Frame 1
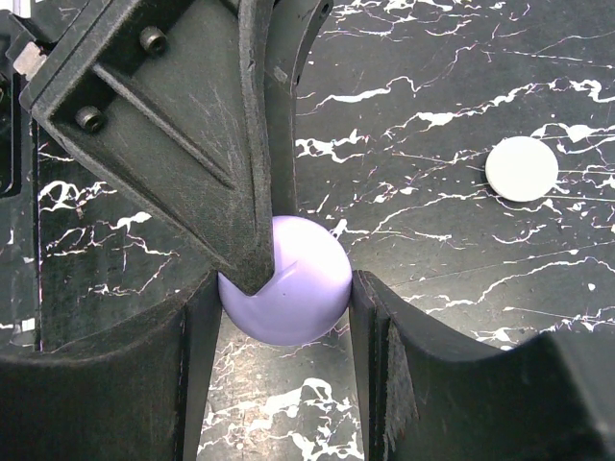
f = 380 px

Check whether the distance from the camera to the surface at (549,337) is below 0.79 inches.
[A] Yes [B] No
B
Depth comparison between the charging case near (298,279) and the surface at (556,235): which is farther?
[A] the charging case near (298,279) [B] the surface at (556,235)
B
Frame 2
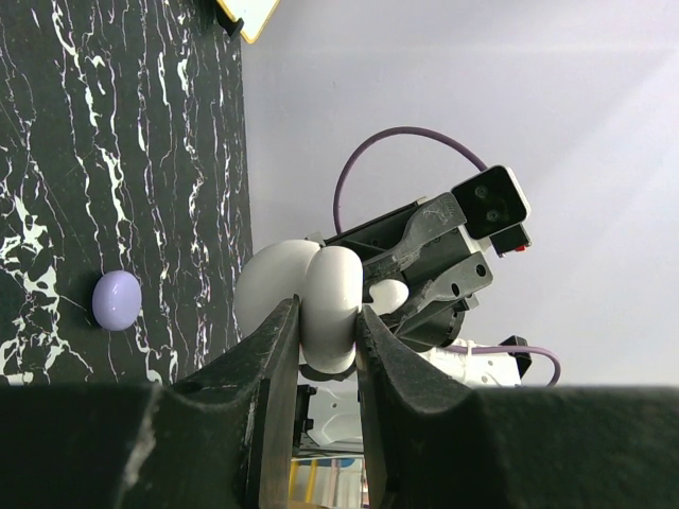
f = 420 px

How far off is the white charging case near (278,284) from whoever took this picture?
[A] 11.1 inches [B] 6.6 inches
B
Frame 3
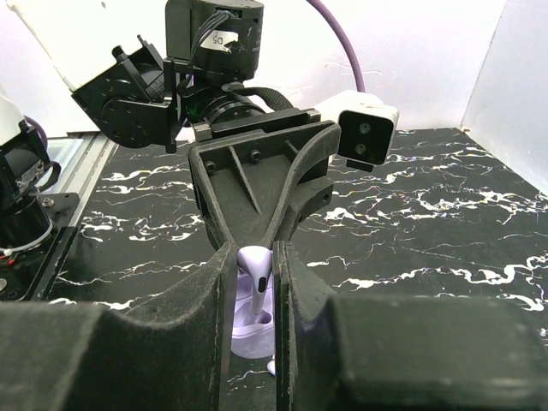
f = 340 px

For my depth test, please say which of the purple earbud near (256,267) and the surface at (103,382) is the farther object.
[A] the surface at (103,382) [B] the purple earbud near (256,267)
B
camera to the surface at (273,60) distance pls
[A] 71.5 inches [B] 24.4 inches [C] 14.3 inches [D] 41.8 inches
B
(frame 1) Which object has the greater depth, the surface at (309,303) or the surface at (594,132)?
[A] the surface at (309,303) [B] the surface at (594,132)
B
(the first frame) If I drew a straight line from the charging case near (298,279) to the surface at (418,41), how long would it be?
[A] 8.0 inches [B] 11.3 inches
B
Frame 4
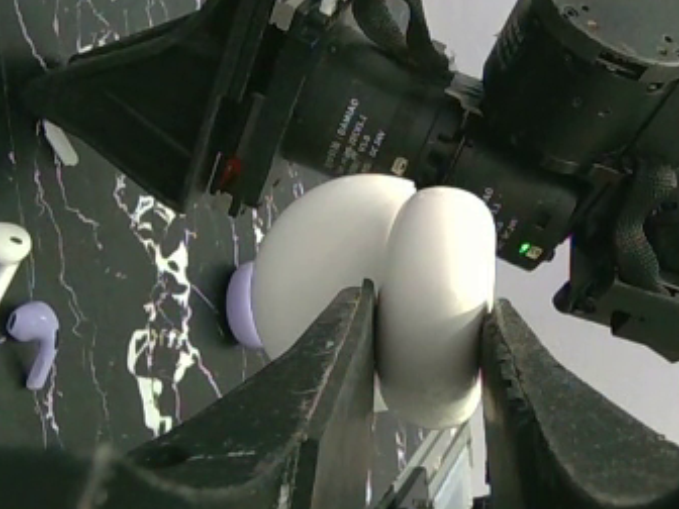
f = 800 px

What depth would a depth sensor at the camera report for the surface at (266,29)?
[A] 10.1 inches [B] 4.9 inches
A
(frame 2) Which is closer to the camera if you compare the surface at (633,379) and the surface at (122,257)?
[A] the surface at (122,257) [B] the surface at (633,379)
A
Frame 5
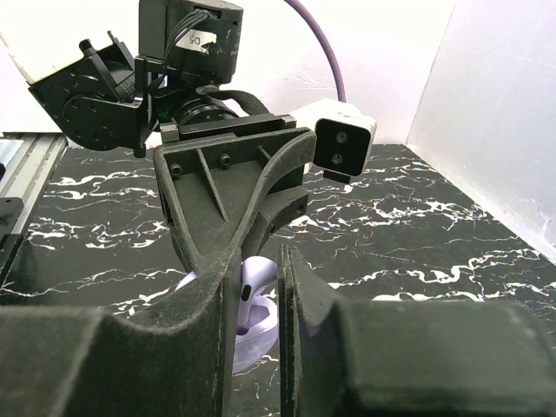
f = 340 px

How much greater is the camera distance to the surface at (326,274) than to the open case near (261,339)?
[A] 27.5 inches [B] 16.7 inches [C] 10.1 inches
C
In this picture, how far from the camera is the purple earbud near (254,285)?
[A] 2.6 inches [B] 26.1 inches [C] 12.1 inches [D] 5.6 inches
D
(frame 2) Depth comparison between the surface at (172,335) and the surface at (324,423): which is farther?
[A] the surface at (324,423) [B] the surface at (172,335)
A
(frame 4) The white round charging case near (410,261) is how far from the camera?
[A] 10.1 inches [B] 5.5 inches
B
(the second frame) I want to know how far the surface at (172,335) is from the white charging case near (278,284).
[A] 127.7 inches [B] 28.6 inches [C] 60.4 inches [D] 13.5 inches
D
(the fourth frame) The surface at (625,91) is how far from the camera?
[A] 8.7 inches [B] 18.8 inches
A
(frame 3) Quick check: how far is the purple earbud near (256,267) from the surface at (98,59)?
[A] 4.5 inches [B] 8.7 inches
B
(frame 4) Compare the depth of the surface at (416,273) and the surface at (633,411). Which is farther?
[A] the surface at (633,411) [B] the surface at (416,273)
A
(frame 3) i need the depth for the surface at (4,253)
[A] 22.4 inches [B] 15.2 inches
B
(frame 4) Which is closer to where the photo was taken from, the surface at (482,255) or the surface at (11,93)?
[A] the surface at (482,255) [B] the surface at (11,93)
A
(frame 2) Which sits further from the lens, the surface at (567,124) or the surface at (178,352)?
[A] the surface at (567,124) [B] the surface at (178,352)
A
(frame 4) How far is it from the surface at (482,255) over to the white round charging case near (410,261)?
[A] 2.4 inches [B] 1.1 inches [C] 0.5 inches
C
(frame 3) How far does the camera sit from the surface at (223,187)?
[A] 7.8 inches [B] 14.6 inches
A
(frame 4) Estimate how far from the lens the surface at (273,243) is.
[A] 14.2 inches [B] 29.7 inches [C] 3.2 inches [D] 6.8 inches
D
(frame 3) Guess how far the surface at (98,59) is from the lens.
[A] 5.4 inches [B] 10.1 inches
B
